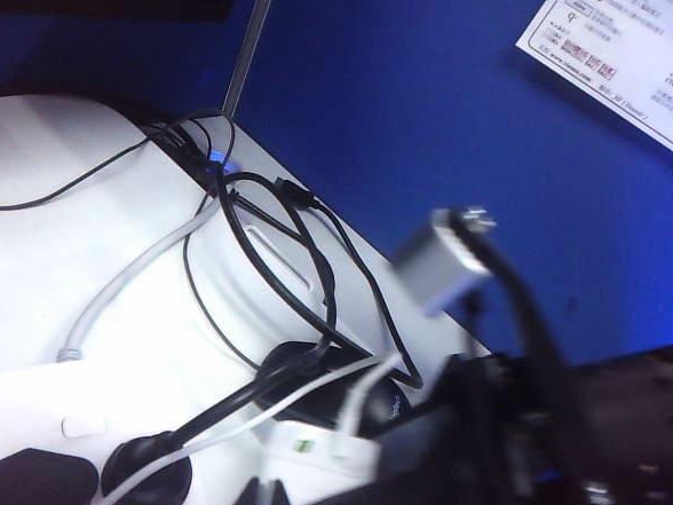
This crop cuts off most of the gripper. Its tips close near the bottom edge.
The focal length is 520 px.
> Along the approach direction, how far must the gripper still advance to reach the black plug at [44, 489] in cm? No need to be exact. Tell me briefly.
7 cm more.
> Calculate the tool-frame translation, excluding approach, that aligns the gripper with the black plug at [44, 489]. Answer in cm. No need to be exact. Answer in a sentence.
Shift 9 cm to the left and 9 cm down.
